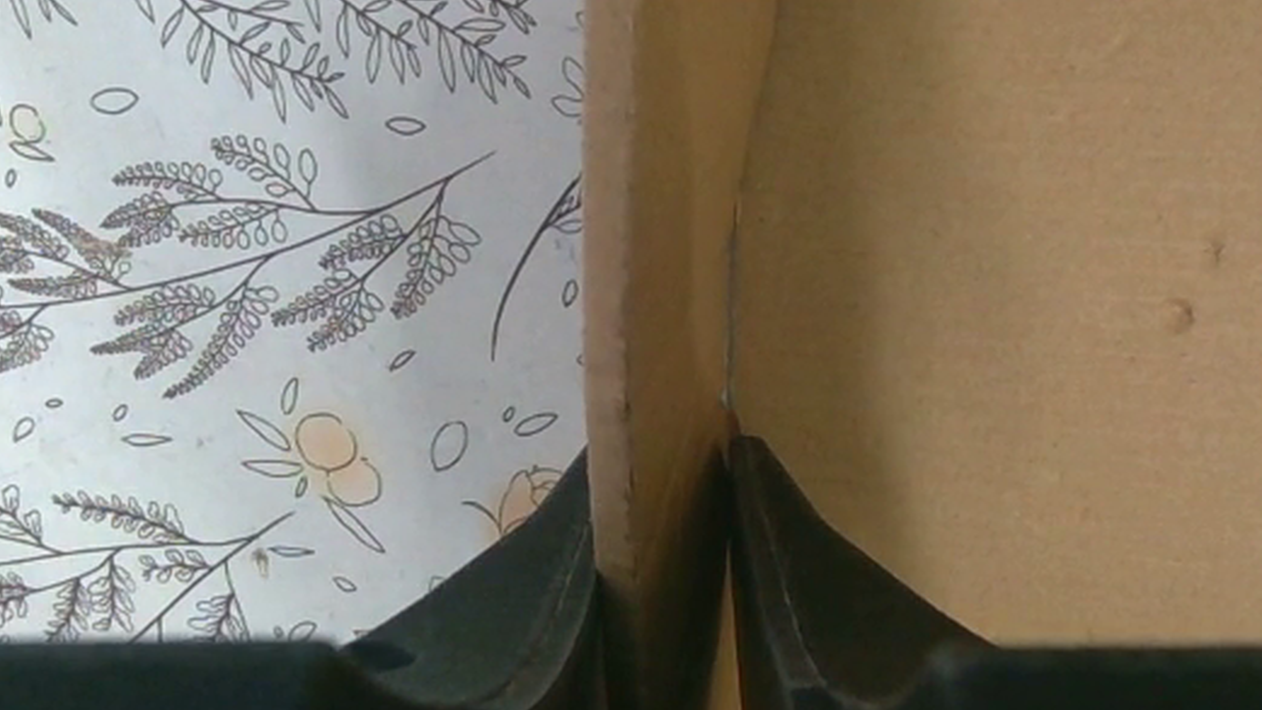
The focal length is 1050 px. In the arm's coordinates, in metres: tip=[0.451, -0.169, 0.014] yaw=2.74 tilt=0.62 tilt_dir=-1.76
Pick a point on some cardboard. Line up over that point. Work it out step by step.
Cardboard: pixel (1229, 277)
Where the gripper would land: (687, 454)
Offset right in the image ≈ 0.069 m
Offset up in the image ≈ 0.029 m
Image right, in the arm's axes = (cos(yaw), sin(yaw)) = (cos(2.74), sin(2.74)) = (-0.920, 0.391)
Image up, in the arm's axes = (-sin(yaw), cos(yaw)) = (-0.391, -0.920)
Move = offset right * image right + offset up * image up = 0.069 * (-0.920, 0.391) + 0.029 * (-0.391, -0.920) = (-0.075, 0.000) m
New position = tip + move = (0.451, -0.169) + (-0.075, 0.000) = (0.376, -0.169) m
Distance to move = sqrt((-0.075)^2 + 0.000^2) = 0.075 m
Lined up already (within 0.02 m)? 0.075 >= 0.02, so no
